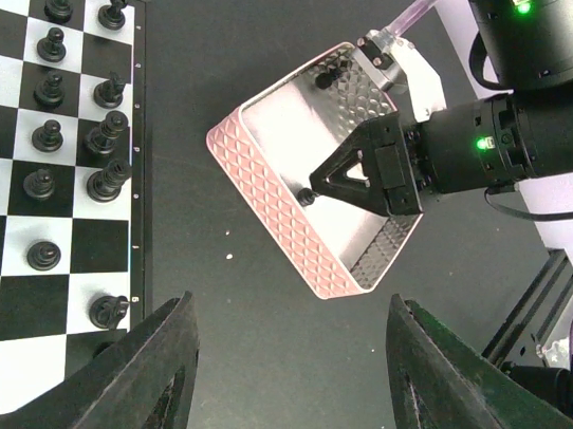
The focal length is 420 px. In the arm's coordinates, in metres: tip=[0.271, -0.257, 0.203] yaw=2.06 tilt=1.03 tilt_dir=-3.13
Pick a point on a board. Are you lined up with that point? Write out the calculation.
Board: pixel (25, 334)
Where the gripper would land if it went straight down: (100, 341)
Offset right in the picture ≈ -0.036 m
Offset up in the picture ≈ 0.002 m
Picture right, in the arm's axes = (cos(yaw), sin(yaw)) = (cos(2.06), sin(2.06)) = (-0.470, 0.883)
Picture up, in the arm's axes = (-sin(yaw), cos(yaw)) = (-0.883, -0.470)
Move = offset right * picture right + offset up * picture up = -0.036 * (-0.470, 0.883) + 0.002 * (-0.883, -0.470) = (0.015, -0.033) m
New position = tip + move = (0.271, -0.257) + (0.015, -0.033) = (0.286, -0.290) m
Distance to move = sqrt(0.015^2 + (-0.033)^2) = 0.036 m
Lined up (within 0.02 m)? 0.036 >= 0.02, so no
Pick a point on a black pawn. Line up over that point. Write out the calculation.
Black pawn: pixel (51, 49)
Where the gripper would land if it went straight down: (100, 341)
Offset right in the picture ≈ -0.063 m
Offset up in the picture ≈ 0.161 m
Picture right, in the arm's axes = (cos(yaw), sin(yaw)) = (cos(2.06), sin(2.06)) = (-0.470, 0.883)
Picture up, in the arm's axes = (-sin(yaw), cos(yaw)) = (-0.883, -0.470)
Move = offset right * picture right + offset up * picture up = -0.063 * (-0.470, 0.883) + 0.161 * (-0.883, -0.470) = (-0.113, -0.131) m
New position = tip + move = (0.271, -0.257) + (-0.113, -0.131) = (0.158, -0.388) m
Distance to move = sqrt((-0.113)^2 + (-0.131)^2) = 0.173 m
Already lined up (within 0.02 m)? 0.173 >= 0.02, so no
